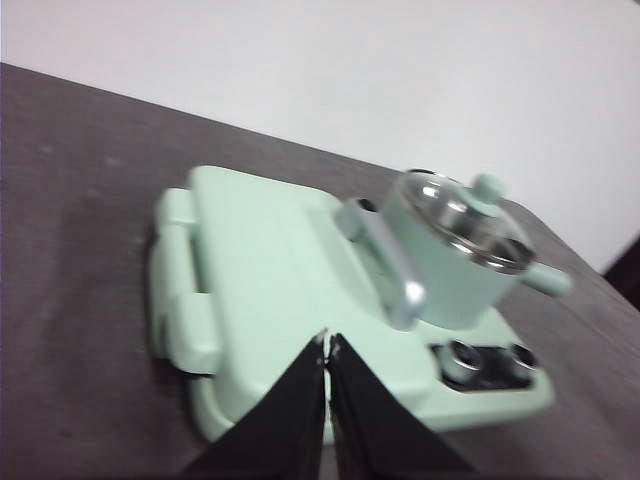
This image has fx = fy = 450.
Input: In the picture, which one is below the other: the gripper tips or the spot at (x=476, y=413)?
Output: The spot at (x=476, y=413) appears below the gripper tips in the picture.
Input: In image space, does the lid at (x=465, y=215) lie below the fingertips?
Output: No.
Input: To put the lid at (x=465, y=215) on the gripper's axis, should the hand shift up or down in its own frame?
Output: Move the gripper down.
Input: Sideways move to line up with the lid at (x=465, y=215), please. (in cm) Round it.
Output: It comes to 13 cm right.
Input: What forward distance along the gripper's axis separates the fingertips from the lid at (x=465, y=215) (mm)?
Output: 317 mm ahead.
